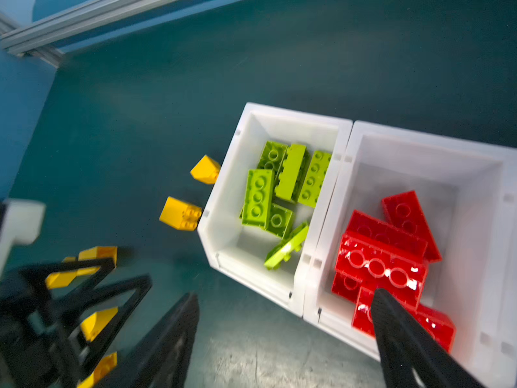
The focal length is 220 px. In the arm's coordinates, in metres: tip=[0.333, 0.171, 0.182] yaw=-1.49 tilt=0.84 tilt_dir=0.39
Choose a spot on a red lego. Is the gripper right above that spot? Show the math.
Red lego: at (373, 228)
Going straight down, the gripper lands at: (311, 280)
Gap right in the picture ≈ 0.055 m
Gap up in the picture ≈ 0.040 m
Picture right, in the arm's axes = (cos(yaw), sin(yaw)) = (cos(-1.49), sin(-1.49)) = (0.081, -0.997)
Picture up, in the arm's axes = (-sin(yaw), cos(yaw)) = (0.997, 0.081)
Move = gap right · picture right + gap up · picture up = 0.055 · (0.081, -0.997) + 0.040 · (0.997, 0.081) = (0.044, -0.052) m
Goal = tip + move = (0.333, 0.171) + (0.044, -0.052) = (0.377, 0.119) m
Length of the move = √(0.044² + (-0.052)²) = 0.068 m
Lined up (within 0.02 m)? 0.068 ≥ 0.02, so no
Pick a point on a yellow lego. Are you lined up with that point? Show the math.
Yellow lego: at (182, 214)
Going straight down, the gripper lands at: (311, 280)
Gap right in the picture ≈ -0.179 m
Gap up in the picture ≈ 0.069 m
Picture right, in the arm's axes = (cos(yaw), sin(yaw)) = (cos(-1.49), sin(-1.49)) = (0.081, -0.997)
Picture up, in the arm's axes = (-sin(yaw), cos(yaw)) = (0.997, 0.081)
Move = gap right · picture right + gap up · picture up = -0.179 · (0.081, -0.997) + 0.069 · (0.997, 0.081) = (0.054, 0.184) m
Goal = tip + move = (0.333, 0.171) + (0.054, 0.184) = (0.387, 0.355) m
Length of the move = √(0.054² + 0.184²) = 0.192 m
Lined up (within 0.02 m)? 0.192 ≥ 0.02, so no
